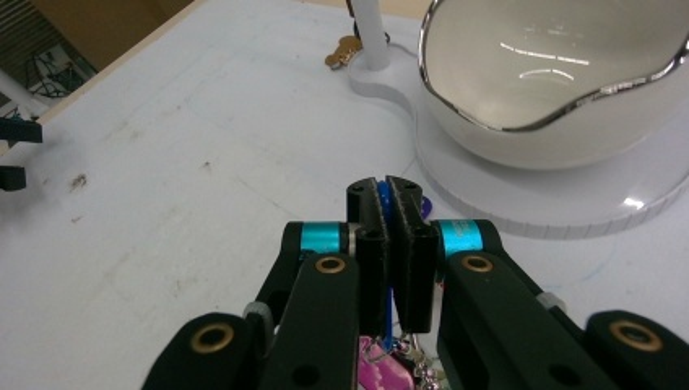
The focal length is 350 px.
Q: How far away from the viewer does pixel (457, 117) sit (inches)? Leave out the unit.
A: 7.1
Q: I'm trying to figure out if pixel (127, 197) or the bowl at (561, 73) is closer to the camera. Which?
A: bowl at (561, 73)
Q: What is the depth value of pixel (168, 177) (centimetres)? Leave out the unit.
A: 32.6
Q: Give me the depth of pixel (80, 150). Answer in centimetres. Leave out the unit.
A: 40.0
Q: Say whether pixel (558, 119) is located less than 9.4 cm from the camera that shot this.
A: no
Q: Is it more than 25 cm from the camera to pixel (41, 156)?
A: yes
